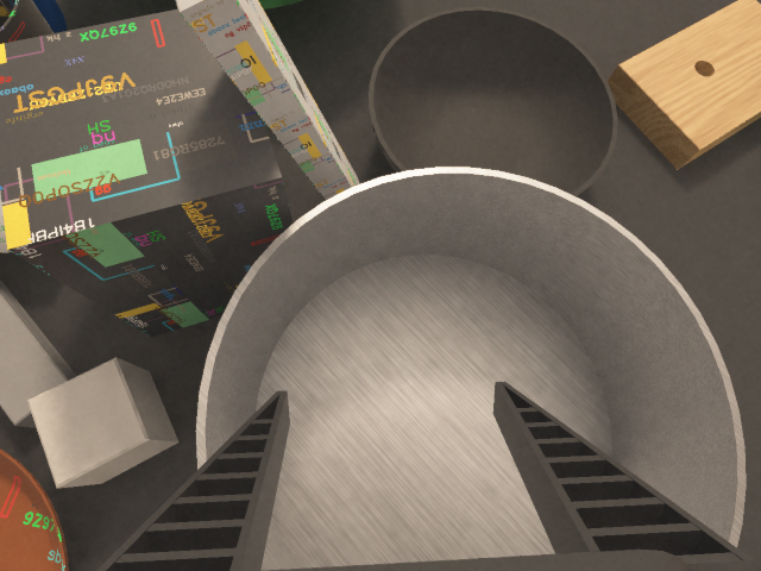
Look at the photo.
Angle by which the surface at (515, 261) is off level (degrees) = 89
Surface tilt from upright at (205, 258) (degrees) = 0
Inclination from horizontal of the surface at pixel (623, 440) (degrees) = 89
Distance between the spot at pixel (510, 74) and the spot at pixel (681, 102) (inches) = 5
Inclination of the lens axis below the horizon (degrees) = 70
